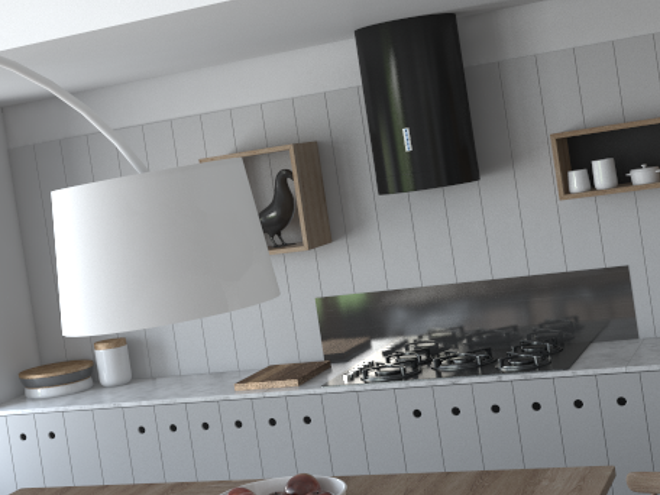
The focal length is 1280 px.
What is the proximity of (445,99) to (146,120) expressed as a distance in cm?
156

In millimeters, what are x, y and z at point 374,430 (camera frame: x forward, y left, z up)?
(5099, -171, -718)

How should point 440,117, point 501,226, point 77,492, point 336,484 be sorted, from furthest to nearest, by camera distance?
point 501,226 → point 440,117 → point 77,492 → point 336,484

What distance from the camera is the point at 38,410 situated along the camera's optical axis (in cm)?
563

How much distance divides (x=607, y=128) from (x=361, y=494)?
6.90 feet

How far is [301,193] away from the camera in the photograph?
5400 mm

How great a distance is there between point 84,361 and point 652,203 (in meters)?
2.70

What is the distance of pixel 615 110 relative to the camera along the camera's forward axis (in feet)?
17.1

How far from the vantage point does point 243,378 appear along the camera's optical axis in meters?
5.66

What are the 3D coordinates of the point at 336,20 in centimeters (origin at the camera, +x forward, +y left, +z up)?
(472, -2, 84)

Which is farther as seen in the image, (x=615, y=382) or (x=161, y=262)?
(x=615, y=382)

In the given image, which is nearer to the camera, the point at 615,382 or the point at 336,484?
the point at 336,484

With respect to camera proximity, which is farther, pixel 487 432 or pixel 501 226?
pixel 501 226

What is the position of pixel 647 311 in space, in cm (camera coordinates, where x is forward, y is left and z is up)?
(526, -126, -25)

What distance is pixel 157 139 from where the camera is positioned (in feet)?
19.4

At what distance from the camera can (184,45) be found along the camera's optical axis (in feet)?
15.4

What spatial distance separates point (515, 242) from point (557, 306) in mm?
309

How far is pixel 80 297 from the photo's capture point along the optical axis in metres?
2.44

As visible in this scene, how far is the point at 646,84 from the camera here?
5.16 meters

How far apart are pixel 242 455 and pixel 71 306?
9.65 feet

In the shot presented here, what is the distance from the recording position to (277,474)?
5.26 meters

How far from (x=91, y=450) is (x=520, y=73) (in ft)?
7.97

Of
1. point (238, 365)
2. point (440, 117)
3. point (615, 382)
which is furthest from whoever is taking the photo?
point (238, 365)
